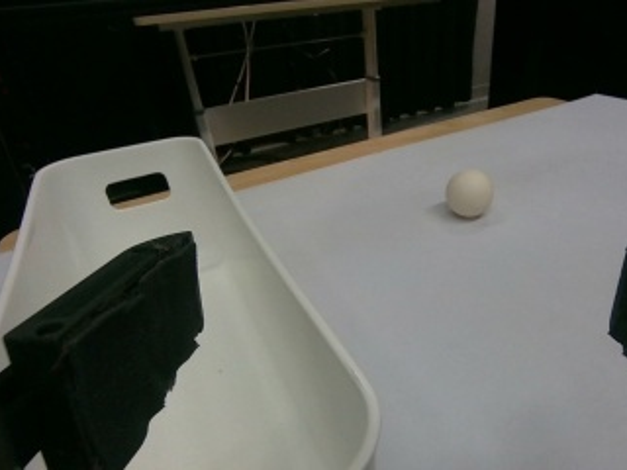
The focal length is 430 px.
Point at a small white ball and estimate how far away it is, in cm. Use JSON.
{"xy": [469, 190], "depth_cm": 35.1}
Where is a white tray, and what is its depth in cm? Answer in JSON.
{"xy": [273, 406], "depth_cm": 21.9}
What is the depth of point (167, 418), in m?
0.218
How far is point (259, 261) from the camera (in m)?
0.184
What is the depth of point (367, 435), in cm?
9.8
